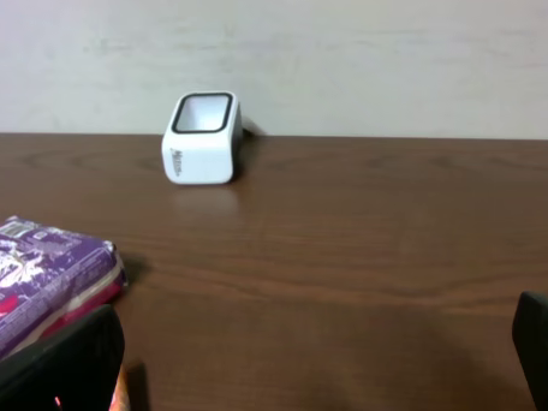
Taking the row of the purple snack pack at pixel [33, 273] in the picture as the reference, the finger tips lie below it.
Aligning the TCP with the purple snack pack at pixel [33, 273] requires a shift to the left.
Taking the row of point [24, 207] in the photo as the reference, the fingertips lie below it.
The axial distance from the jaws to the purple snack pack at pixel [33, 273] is 15.7 centimetres.
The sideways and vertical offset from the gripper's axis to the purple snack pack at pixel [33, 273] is 20.1 centimetres left and 9.8 centimetres down.
